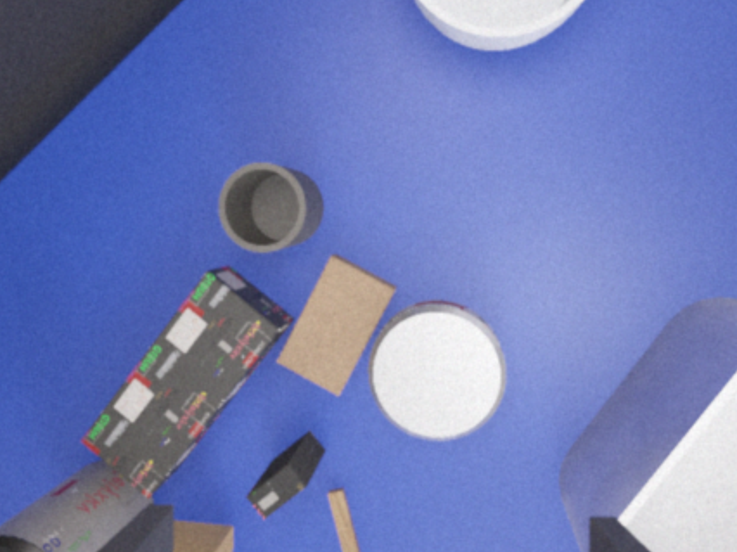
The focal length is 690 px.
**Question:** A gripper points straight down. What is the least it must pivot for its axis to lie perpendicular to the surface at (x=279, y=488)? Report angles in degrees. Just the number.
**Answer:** 0

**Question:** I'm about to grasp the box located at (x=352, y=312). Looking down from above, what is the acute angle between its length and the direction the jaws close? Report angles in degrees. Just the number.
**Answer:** 63

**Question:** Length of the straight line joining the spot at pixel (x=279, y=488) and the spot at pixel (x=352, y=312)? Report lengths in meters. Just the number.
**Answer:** 0.115

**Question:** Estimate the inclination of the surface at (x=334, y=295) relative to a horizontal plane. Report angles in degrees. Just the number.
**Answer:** 0

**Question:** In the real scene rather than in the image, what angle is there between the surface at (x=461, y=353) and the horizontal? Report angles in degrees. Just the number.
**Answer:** 0

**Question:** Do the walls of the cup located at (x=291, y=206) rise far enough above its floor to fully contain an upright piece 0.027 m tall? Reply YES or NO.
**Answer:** YES

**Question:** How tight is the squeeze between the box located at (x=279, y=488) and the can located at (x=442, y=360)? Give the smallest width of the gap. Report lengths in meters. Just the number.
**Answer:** 0.055

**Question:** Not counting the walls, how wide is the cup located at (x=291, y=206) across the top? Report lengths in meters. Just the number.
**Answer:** 0.045

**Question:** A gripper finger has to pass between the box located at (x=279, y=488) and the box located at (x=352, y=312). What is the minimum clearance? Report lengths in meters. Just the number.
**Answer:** 0.037

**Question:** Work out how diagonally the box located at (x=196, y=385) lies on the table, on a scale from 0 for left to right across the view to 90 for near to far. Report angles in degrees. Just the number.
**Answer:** 52

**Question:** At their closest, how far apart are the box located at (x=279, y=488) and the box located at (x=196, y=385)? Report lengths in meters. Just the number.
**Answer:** 0.047

